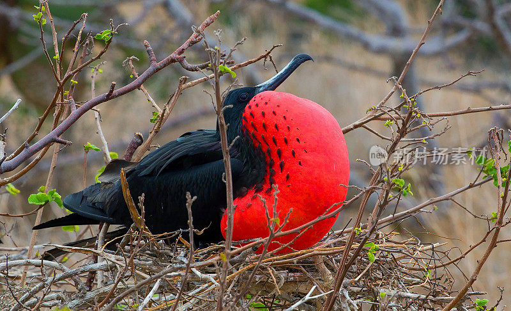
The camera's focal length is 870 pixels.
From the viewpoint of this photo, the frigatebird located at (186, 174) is 140cm away.
